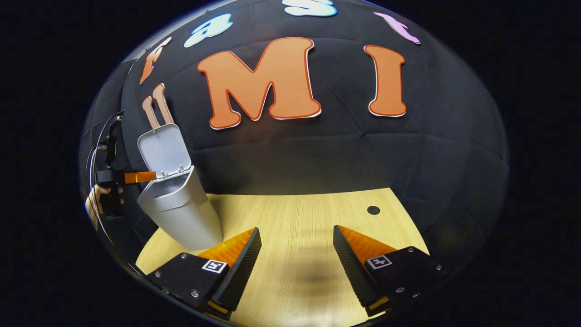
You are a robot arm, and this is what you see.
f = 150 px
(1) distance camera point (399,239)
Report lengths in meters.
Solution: 0.349 meters
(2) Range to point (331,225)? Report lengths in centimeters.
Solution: 48.5 centimeters
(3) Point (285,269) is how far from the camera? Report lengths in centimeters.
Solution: 34.5 centimeters
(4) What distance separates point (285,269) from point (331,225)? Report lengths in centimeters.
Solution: 24.3 centimeters
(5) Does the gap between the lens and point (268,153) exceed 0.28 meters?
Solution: yes
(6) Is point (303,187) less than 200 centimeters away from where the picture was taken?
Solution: yes
